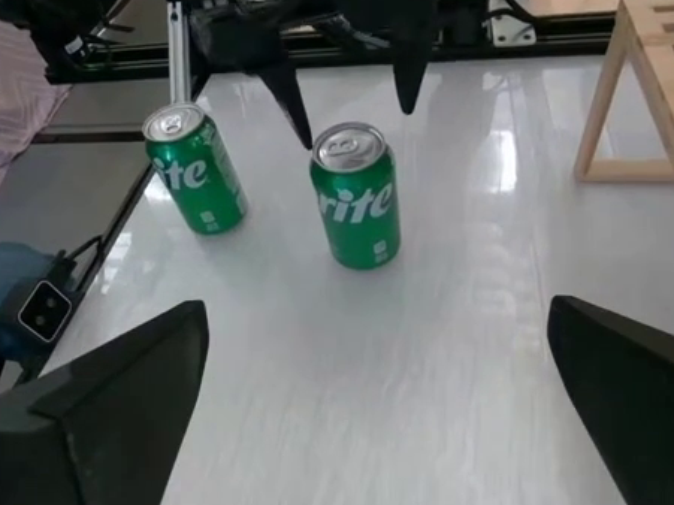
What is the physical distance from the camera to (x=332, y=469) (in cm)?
34.3

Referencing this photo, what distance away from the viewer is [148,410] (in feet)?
0.263

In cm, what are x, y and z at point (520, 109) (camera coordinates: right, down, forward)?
(21.5, -16.8, 57.1)

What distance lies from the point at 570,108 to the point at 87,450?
610mm

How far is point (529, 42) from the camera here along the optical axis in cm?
62.9

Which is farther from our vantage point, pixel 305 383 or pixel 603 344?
pixel 305 383

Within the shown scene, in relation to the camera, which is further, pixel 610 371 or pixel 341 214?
pixel 341 214

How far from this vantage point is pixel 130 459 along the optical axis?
7.6 centimetres

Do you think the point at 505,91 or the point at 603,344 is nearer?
the point at 603,344

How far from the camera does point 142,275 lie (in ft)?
1.612

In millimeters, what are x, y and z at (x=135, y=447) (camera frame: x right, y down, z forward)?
(-32, 31, 77)

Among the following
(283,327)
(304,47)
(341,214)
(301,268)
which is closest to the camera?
(341,214)

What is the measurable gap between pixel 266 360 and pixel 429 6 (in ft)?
0.951

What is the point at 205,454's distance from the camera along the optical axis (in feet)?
1.192

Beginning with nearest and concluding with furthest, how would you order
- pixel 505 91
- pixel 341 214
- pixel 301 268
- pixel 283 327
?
pixel 341 214 → pixel 283 327 → pixel 301 268 → pixel 505 91

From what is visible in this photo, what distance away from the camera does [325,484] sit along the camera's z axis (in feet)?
1.106

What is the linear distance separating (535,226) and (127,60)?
27.10 inches

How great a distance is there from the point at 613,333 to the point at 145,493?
0.279ft

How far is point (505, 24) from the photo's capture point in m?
0.640

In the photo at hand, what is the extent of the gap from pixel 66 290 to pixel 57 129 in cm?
204.7

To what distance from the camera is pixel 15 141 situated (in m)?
1.911

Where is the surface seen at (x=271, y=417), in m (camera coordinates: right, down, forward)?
(-0.051, 0.127, 0.375)

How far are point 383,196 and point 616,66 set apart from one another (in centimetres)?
21.5
